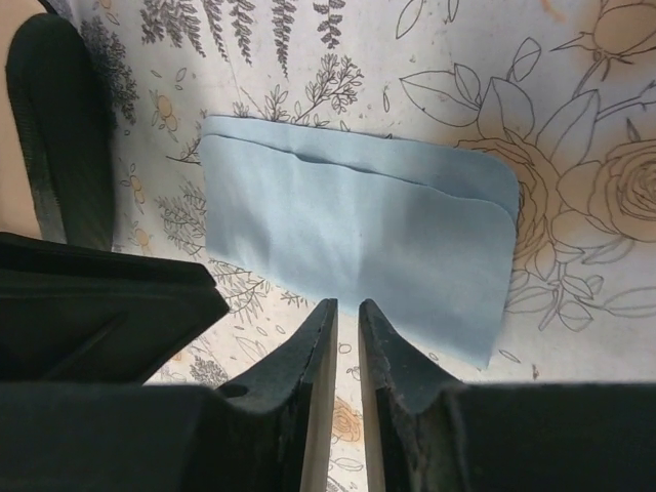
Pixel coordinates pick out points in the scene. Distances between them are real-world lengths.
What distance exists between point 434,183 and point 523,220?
2.9cm

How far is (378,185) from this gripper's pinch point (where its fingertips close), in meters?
0.042

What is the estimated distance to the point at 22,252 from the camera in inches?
6.33

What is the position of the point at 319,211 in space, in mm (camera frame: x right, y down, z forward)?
(-3, -13, 173)

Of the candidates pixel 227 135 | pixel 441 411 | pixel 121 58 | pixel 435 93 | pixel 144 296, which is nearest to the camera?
pixel 441 411

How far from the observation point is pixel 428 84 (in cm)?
12.7

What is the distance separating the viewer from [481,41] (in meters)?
0.113

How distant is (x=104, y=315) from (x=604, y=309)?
6.12 inches

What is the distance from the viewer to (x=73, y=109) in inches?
8.04

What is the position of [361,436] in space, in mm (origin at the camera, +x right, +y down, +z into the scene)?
(16, 93, 215)

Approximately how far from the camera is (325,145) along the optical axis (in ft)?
0.519

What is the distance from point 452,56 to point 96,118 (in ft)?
0.602

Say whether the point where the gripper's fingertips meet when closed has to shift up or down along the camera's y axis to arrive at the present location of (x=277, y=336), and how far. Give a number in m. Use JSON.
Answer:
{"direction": "down", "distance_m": 0.026}

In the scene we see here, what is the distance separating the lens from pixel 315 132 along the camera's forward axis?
0.159 metres

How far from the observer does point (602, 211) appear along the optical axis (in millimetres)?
111

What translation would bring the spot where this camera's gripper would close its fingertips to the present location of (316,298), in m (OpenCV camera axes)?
(-0.012, 0.003, 0.046)

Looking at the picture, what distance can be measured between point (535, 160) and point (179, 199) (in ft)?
0.568

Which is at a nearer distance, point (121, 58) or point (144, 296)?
point (144, 296)

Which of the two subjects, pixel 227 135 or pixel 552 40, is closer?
pixel 552 40

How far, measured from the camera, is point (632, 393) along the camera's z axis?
0.103 ft

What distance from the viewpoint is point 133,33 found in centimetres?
19.9

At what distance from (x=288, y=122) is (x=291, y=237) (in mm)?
48

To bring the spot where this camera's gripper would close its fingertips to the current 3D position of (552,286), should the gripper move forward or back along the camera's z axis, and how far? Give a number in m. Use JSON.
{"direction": "back", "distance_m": 0.022}

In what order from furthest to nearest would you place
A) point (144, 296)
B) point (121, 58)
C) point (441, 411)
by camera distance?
1. point (121, 58)
2. point (144, 296)
3. point (441, 411)

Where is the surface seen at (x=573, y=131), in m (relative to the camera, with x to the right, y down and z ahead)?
(0.062, -0.029, 0.108)

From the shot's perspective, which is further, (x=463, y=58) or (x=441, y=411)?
(x=463, y=58)
